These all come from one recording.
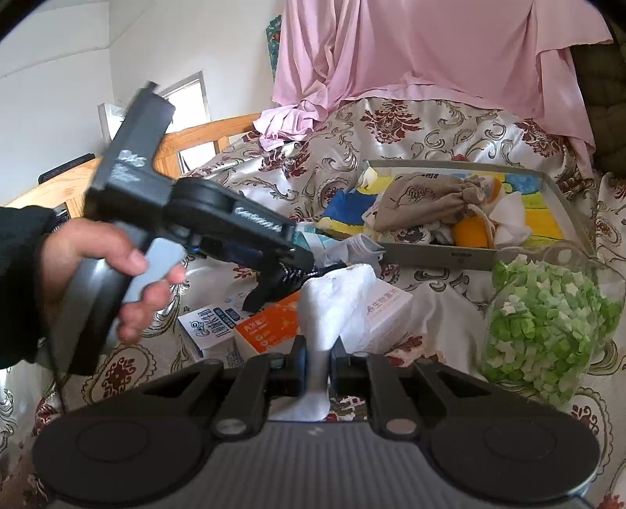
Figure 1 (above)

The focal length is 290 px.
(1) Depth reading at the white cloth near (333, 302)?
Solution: about 13.7 cm
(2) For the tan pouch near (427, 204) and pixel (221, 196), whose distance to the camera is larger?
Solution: the tan pouch near (427, 204)
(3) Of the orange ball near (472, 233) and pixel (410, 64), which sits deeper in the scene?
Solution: pixel (410, 64)
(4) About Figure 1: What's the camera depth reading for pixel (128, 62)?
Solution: about 144.4 cm
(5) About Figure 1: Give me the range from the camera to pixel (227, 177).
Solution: about 50.6 cm
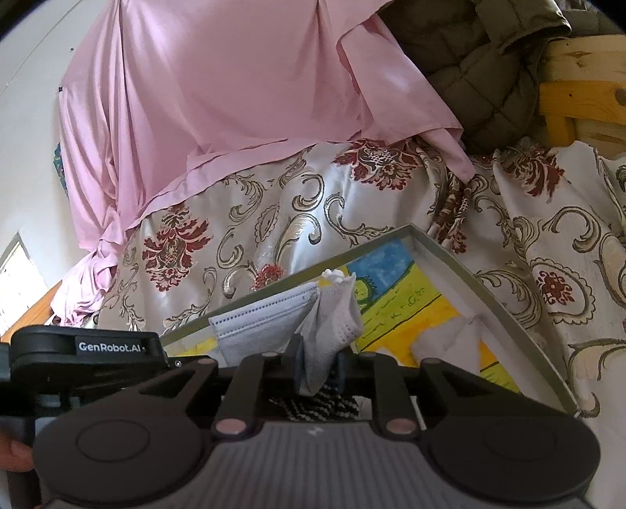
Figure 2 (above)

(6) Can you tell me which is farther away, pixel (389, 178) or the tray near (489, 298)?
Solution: pixel (389, 178)
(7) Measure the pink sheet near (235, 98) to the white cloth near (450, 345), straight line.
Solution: about 75.4 cm
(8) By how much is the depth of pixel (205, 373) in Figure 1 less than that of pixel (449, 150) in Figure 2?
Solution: 30.9 cm
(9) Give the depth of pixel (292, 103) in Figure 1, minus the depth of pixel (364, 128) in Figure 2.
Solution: 45.3 cm
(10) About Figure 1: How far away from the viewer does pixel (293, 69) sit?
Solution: about 97.4 cm
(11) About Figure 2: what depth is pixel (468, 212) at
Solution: about 36.9 cm
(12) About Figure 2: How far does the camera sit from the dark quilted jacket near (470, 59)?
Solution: about 33.1 cm
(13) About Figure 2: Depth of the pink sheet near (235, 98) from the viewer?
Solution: about 64.7 cm
